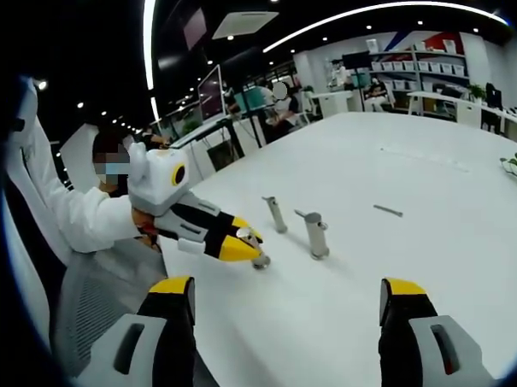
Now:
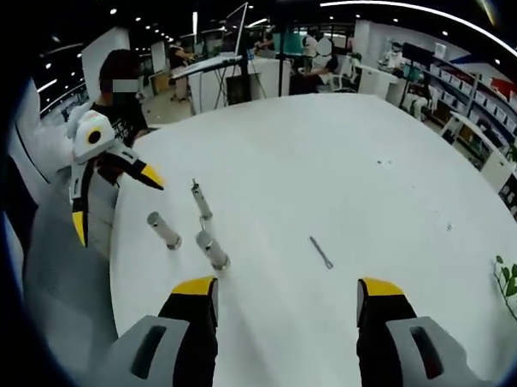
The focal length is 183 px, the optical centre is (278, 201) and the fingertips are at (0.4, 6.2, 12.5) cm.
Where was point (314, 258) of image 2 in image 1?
[386, 215]
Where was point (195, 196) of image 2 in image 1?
[271, 209]
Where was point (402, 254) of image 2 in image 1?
[437, 189]
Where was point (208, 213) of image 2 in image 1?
[284, 227]
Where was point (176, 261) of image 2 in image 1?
[277, 277]
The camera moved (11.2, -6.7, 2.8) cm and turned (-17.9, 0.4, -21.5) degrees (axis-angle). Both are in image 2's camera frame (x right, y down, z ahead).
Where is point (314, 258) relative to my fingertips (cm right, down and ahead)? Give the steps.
In image 1: (386, 215)
Lens distortion: too large to triangulate
Depth ≈ 22.4 cm
Right of the camera ≈ 4.6 cm
Down from the camera ≈ 7.4 cm
Offset = (right, down, depth) - fingertips = (4.6, 7.4, 22.4) - (0.4, 6.2, 12.5) = (4.2, 1.2, 9.9) cm
Between the fingers? no
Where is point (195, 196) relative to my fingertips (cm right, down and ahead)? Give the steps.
In image 1: (271, 209)
Lens distortion: too large to triangulate
Depth ≈ 22.4 cm
Right of the camera ≈ -10.9 cm
Down from the camera ≈ -0.6 cm
Offset = (right, down, depth) - fingertips = (-10.9, -0.6, 22.4) - (0.4, 6.2, 12.5) = (-11.3, -6.8, 9.9) cm
Between the fingers? no
